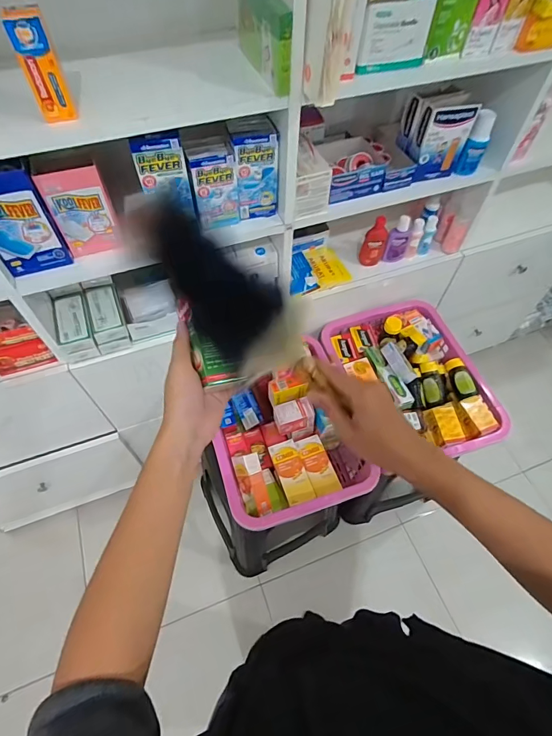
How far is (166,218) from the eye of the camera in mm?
349

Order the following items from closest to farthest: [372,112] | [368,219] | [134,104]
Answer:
[134,104]
[372,112]
[368,219]

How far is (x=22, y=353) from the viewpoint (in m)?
0.779

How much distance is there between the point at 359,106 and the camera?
34.51 inches

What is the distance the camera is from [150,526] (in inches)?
12.93

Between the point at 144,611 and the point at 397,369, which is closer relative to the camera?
the point at 144,611

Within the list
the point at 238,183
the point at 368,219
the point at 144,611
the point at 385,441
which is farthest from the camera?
the point at 368,219

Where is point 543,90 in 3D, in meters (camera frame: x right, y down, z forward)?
(0.485, -0.503, 0.720)

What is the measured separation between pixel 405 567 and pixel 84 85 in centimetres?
138.7

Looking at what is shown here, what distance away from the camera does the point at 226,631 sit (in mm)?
1137

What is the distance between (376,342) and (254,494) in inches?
18.85

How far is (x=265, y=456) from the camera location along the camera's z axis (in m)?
0.900

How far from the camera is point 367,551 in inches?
49.44

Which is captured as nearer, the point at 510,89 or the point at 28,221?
the point at 28,221

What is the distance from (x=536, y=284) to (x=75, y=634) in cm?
161.0

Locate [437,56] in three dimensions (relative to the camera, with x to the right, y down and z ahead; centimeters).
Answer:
(24.6, -47.5, 60.7)

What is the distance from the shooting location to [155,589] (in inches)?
12.67

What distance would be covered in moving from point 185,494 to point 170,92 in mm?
556

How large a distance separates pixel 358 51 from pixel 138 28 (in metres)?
0.354

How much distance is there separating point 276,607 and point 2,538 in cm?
88.1

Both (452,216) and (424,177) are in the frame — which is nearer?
(424,177)

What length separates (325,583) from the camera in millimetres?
1228

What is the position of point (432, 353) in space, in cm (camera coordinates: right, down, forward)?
(40.4, -3.8, 102.5)
